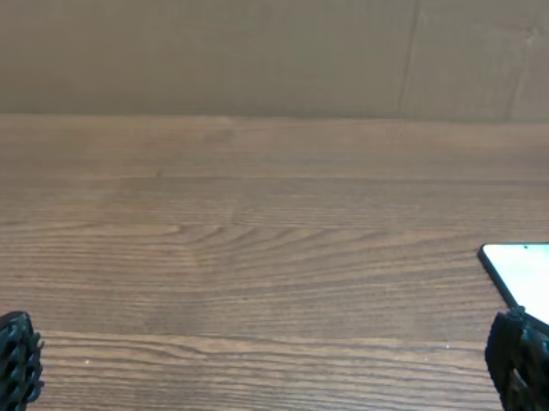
Prompt: Where does the phone at column 546, row 280 sit, left or right, with respect to the gripper?
Options: right | left
Response: right

Prompt: how far do the fingers have to go forward to get to the phone at column 546, row 280
Options: 79.3cm | 39.1cm | 19.3cm | 9.5cm
Response: 19.3cm

